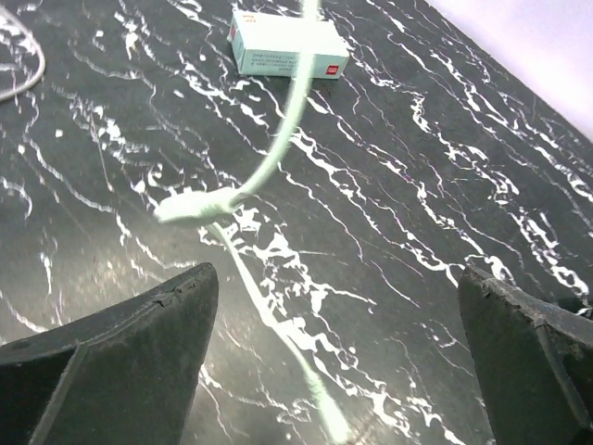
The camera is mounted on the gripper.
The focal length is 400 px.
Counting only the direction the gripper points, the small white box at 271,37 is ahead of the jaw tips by 316 millimeters.
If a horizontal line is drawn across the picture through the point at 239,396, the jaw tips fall above it.
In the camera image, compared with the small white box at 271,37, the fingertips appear lower.
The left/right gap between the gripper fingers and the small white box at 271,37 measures 70 millimeters left.
